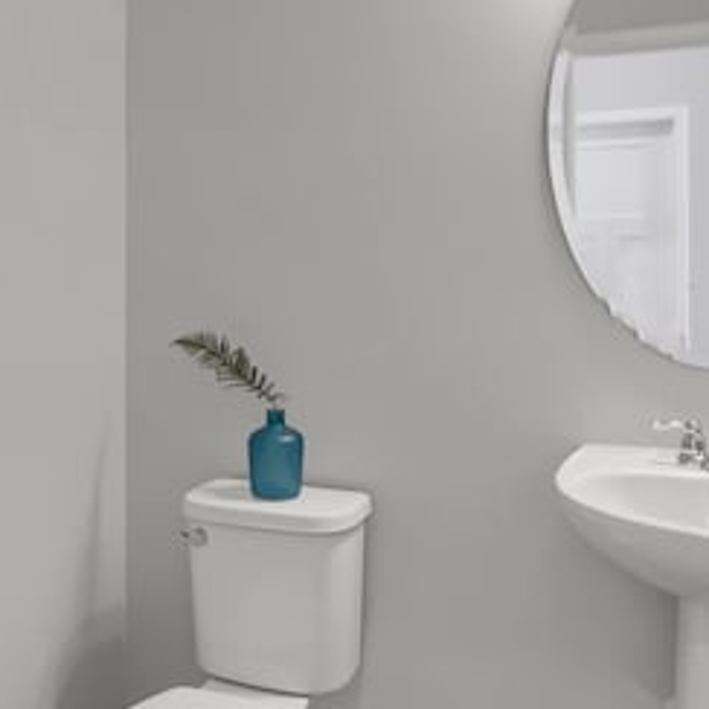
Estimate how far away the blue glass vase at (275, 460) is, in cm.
172.9
